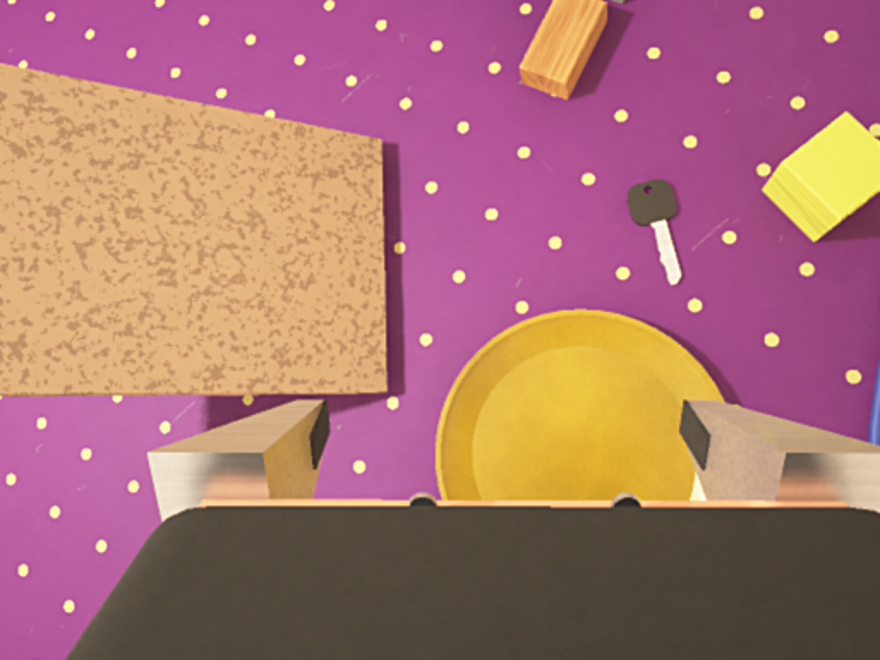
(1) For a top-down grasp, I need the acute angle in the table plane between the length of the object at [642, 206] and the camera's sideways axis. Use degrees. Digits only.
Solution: 78
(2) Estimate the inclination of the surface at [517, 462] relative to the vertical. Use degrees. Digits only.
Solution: 90
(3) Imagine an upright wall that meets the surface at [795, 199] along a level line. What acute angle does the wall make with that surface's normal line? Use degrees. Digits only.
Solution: 90
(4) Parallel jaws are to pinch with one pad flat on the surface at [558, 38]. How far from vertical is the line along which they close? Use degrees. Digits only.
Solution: 0
